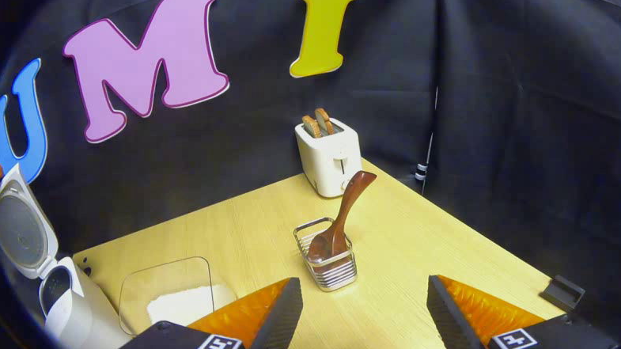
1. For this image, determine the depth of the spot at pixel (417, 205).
The camera is 0.552 meters from the spot at pixel (417, 205).
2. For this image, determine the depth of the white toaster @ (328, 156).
The camera is 0.582 meters from the white toaster @ (328, 156).
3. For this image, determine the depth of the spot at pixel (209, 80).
The camera is 0.487 meters from the spot at pixel (209, 80).
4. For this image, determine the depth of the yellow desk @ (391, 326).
The camera is 0.304 meters from the yellow desk @ (391, 326).
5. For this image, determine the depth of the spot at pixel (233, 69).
The camera is 0.510 meters from the spot at pixel (233, 69).
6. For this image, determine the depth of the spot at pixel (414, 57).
The camera is 0.637 meters from the spot at pixel (414, 57).
